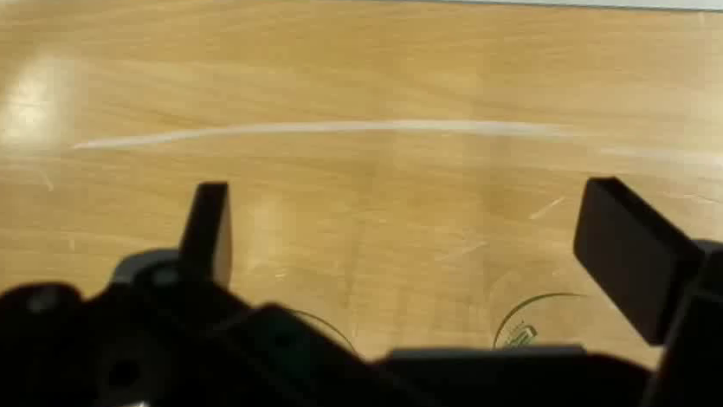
Q1. Distance of point (564, 21) from the lens? [centimetres]
A1. 28.5 centimetres

Q2. Distance between point (416, 200) and point (615, 311) please
[centimetres]
A2. 11.2 centimetres

Q3. Checking: how far is point (615, 311) from my camera right now? [centimetres]
A3. 32.2 centimetres

